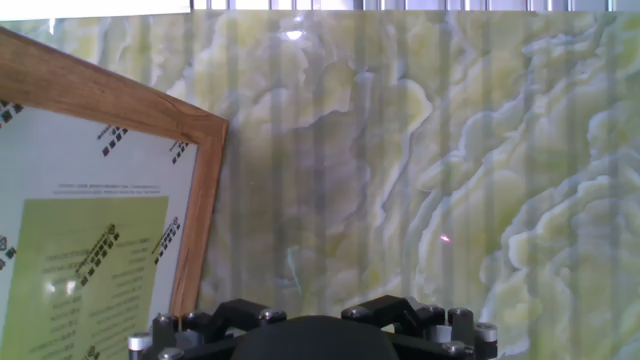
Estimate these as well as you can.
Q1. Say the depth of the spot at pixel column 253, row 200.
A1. 42.5 centimetres

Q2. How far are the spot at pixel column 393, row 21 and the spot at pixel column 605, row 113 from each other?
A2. 22.0 centimetres

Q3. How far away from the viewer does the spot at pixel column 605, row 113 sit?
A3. 43.3 centimetres

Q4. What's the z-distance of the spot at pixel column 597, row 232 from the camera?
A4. 43.2 centimetres

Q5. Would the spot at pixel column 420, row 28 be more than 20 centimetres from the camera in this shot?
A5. yes

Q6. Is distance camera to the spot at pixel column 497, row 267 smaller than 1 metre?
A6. yes

